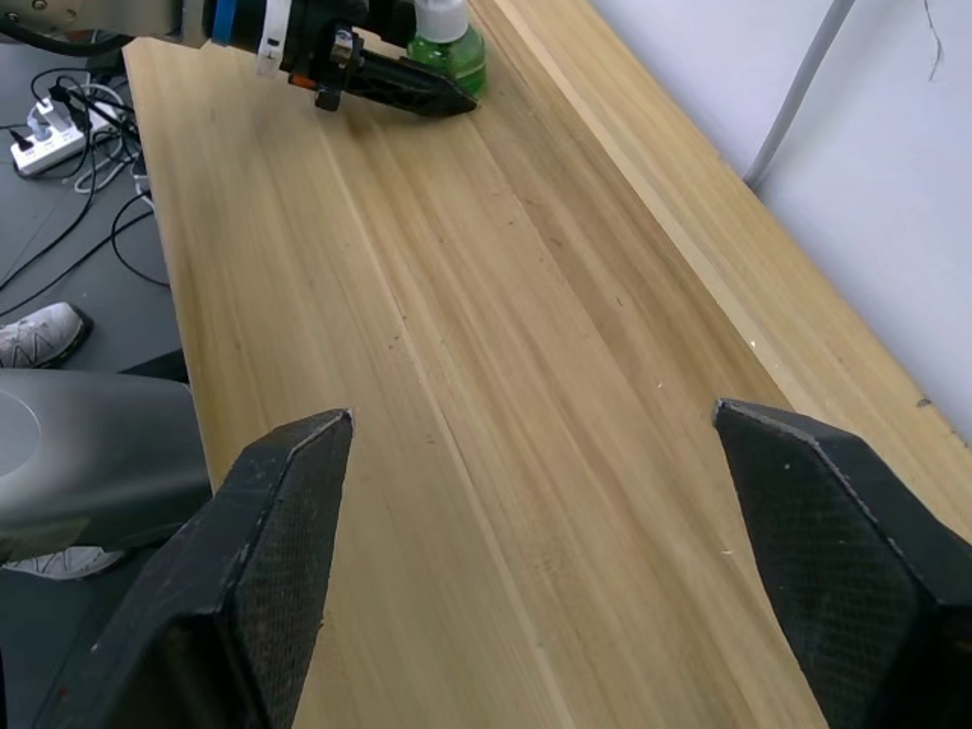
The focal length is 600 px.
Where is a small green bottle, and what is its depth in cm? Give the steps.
Location: (447, 44)
Edge pixels: (407, 49), (485, 49)
Size in the image = 485 - 407 = 78 px
Physical size ≈ 4.4 cm
Depth = focal length × physical size / size in the image = 600 × 4.4 / 78 = 33.8 cm
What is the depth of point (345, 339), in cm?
28.7
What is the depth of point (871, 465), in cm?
7.2
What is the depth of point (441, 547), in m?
0.239
